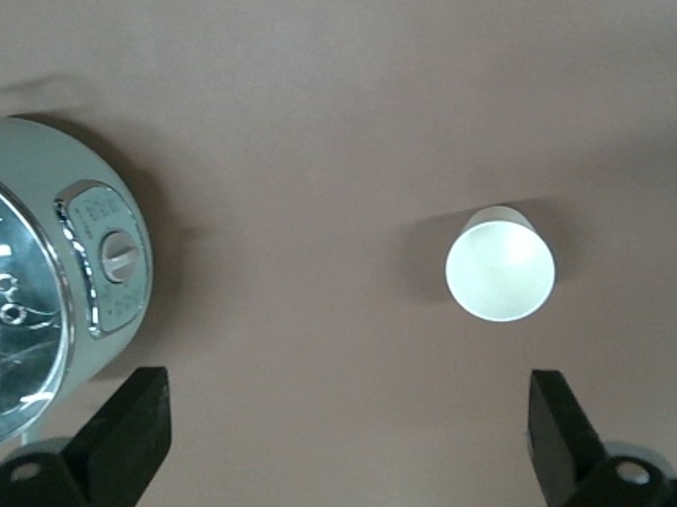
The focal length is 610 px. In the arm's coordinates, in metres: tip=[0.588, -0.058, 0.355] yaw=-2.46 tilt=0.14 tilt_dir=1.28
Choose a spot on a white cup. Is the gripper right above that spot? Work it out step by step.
White cup: at (499, 266)
Spot straight below the gripper: (425, 173)
Error right in the picture ≈ 0.058 m
Error up in the picture ≈ -0.056 m
Picture right, in the arm's axes = (cos(yaw), sin(yaw)) = (cos(-2.46), sin(-2.46)) = (-0.777, -0.630)
Picture up, in the arm's axes = (-sin(yaw), cos(yaw)) = (0.630, -0.777)
Move = error right × picture right + error up × picture up = 0.058 × (-0.777, -0.630) + (-0.056) × (0.630, -0.777) = (-0.080, 0.007) m
Goal = tip + move = (0.588, -0.058) + (-0.080, 0.007) = (0.508, -0.051) m
Length of the move = √((-0.080)² + 0.007²) = 0.080 m
Lined up (within 0.02 m)? 0.080 ≥ 0.02, so no
